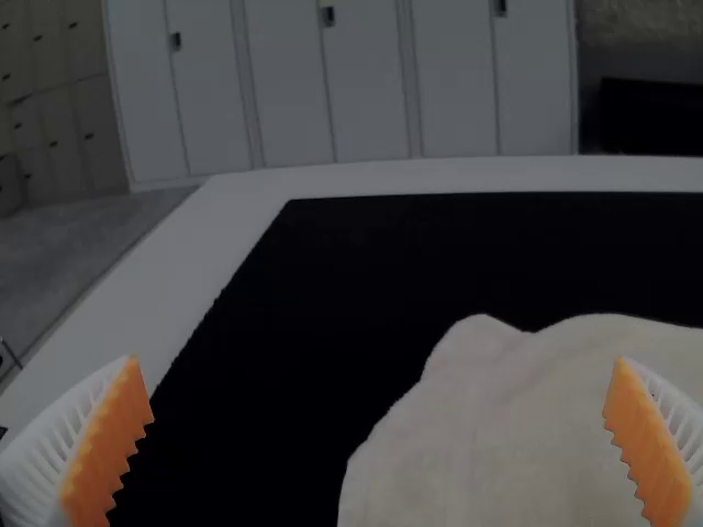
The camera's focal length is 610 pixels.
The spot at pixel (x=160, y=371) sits 0.529m from the camera.
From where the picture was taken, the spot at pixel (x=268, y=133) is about 3.632m away.
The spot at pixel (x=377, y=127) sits 3.541m from the camera.
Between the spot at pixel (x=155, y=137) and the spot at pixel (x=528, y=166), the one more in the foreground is the spot at pixel (x=528, y=166).
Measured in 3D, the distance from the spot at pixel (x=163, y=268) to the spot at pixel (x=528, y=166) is 0.637m.
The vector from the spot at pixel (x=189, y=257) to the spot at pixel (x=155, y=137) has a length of 3.336m.
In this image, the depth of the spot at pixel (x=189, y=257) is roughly 0.771m.
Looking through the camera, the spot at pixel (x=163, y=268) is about 0.745m away.
